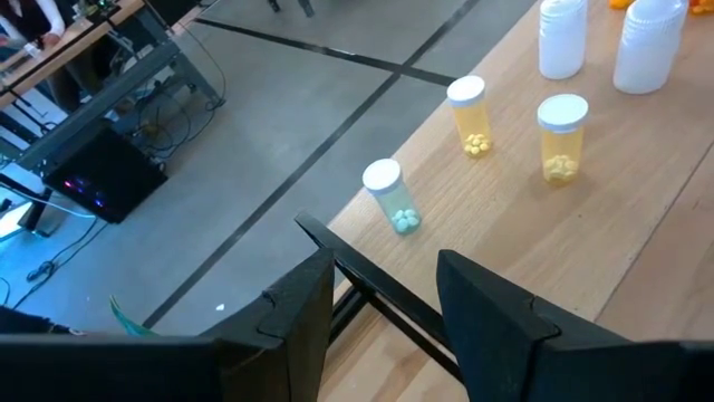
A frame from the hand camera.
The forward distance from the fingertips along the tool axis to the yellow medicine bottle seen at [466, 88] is 6.8 inches.
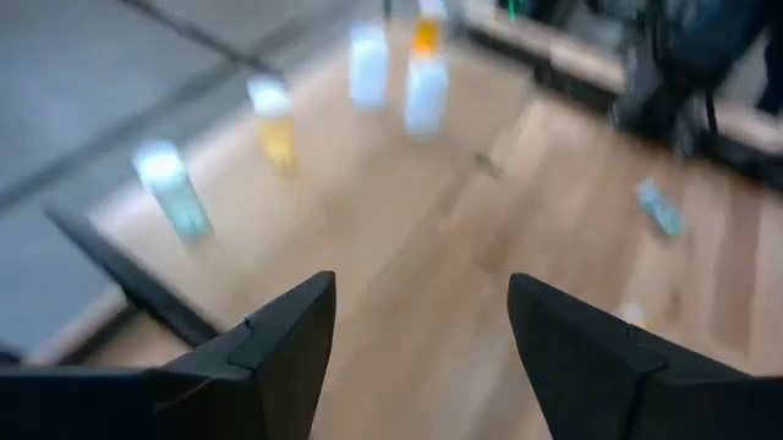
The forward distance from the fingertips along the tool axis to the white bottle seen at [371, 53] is 10.6 inches.
